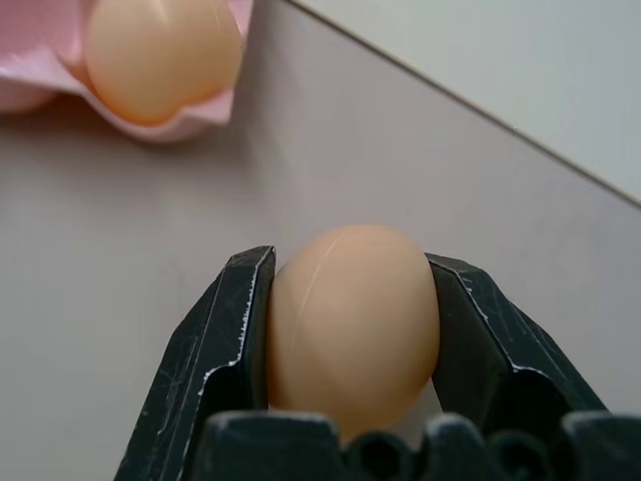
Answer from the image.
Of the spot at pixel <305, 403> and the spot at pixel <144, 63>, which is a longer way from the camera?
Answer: The spot at pixel <144, 63>.
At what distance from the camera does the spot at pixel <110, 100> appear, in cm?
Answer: 10.6 centimetres.
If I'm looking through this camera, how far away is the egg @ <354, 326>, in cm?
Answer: 7.1 centimetres.
